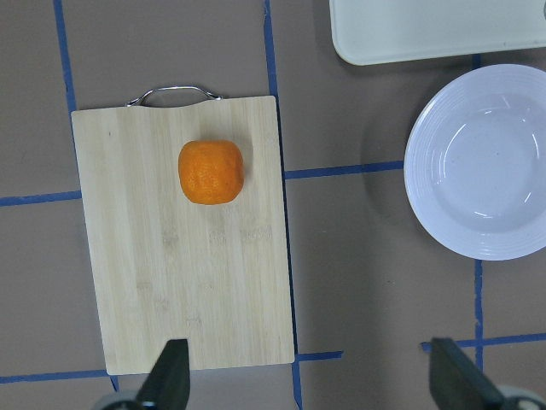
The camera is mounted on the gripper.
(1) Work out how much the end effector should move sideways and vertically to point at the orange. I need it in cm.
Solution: You'd go 7.9 cm left and 6.5 cm up.
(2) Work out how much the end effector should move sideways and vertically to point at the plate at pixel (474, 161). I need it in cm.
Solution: You'd go 22.4 cm right and 7.5 cm up.
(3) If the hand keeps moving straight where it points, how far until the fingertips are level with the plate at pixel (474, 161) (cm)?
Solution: Close to 32.7 cm.
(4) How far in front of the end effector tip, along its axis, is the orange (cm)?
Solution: About 25.0 cm along the axis.
